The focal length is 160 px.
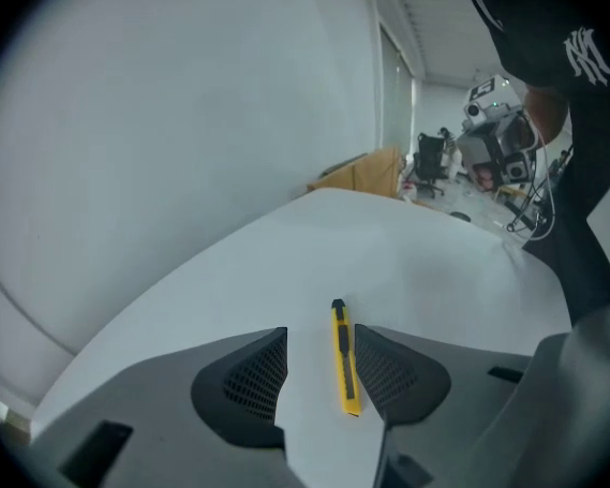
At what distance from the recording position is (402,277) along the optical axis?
0.617 feet

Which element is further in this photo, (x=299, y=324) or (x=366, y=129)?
(x=366, y=129)

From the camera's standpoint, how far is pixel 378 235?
0.261 m

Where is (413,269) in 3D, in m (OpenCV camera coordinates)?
(0.148, 0.035, 0.193)

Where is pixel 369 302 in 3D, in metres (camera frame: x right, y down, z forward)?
(0.073, 0.068, 0.170)

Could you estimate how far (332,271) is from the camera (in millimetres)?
216

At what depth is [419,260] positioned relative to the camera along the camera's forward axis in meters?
0.204

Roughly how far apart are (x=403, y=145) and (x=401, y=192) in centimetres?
223.0

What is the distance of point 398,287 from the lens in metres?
0.177

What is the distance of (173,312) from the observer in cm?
19.7

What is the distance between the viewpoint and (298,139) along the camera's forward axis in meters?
0.574

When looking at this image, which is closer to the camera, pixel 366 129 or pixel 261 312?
pixel 261 312

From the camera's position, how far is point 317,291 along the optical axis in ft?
0.642

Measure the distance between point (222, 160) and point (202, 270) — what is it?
11.94 inches

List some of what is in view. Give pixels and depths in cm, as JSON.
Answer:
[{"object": "utility knife", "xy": [344, 371], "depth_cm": 11.6}]

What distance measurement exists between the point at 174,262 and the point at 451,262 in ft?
1.918

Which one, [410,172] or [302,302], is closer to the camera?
[302,302]

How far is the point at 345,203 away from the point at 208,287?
32.7 cm
